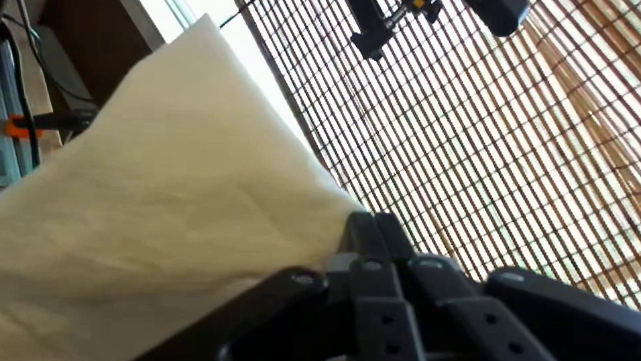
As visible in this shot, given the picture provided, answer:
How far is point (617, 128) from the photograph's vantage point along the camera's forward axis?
0.911 meters

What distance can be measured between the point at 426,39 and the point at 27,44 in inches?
30.63

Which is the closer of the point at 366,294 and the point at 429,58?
the point at 366,294

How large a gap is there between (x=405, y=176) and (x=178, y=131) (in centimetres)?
101.7

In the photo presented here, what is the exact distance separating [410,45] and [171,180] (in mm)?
1030

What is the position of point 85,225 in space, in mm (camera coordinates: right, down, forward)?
(-79, 15, 159)

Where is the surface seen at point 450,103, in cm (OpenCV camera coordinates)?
(27.9, -16.5, 108.8)

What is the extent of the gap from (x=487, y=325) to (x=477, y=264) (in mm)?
1049

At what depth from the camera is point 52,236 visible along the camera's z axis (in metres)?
0.157

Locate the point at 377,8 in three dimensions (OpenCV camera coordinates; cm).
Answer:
(6.2, -19.3, 56.2)

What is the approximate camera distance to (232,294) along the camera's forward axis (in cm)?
16.3

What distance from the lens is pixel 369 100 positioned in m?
1.186

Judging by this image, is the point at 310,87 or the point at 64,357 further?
the point at 310,87

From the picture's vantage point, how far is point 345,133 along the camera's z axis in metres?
1.227

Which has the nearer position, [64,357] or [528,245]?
[64,357]

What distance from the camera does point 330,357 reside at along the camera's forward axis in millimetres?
126

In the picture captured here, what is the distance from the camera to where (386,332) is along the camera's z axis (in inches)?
3.79

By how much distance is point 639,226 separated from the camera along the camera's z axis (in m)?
0.945

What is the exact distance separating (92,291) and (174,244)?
31 mm

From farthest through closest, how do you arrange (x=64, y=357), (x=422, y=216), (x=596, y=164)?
(x=422, y=216) > (x=596, y=164) > (x=64, y=357)

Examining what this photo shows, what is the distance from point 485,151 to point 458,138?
63 millimetres

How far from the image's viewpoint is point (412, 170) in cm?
114.7

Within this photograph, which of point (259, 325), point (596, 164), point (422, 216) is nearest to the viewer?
point (259, 325)
